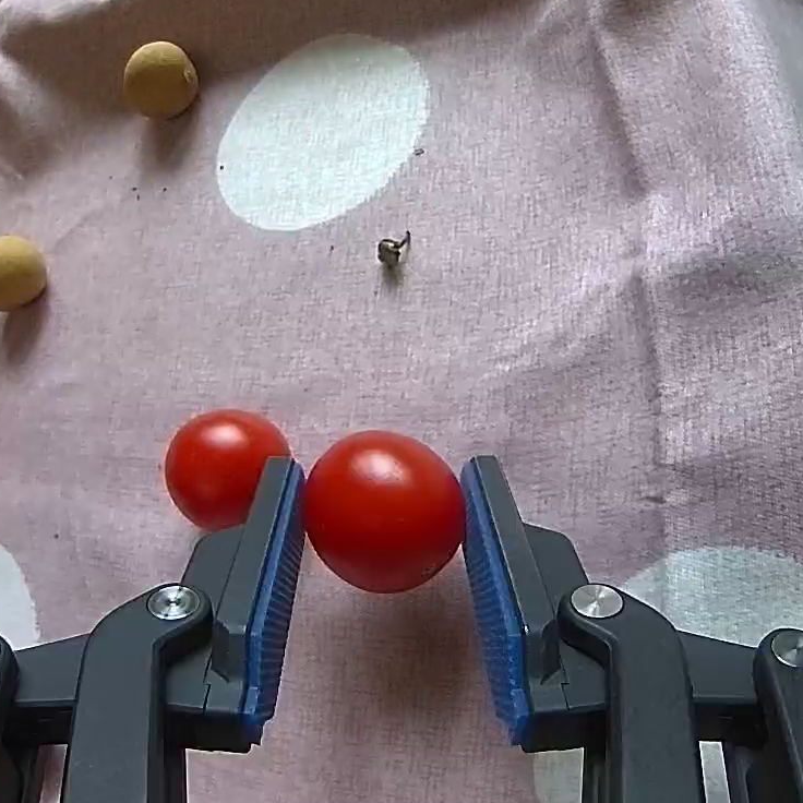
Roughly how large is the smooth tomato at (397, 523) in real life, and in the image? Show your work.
Real span: about 2.9 cm
Edges: (322, 455), (443, 565)
Span in the image = sqrt((443 - 322)^2 + (565 - 455)^2) = 164 px
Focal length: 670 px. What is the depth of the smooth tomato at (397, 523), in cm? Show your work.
Distance = focal length * real span / span in the image = 670 * 2.9 / 164 = 11.8 cm
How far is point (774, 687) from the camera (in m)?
0.060
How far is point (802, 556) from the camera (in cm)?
8.5
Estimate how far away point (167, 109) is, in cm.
21.0
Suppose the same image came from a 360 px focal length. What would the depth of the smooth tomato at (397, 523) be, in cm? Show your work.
Distance = focal length * real span / span in the image = 360 * 2.9 / 164 = 6.4 cm
